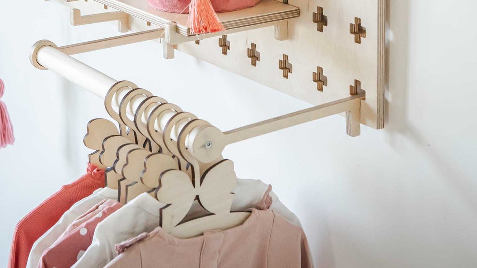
**Question:** What is the distance between the camera and the wooden hanger at (199, 190)?
A) 1.28 meters
B) 0.59 meters
**Answer:** A

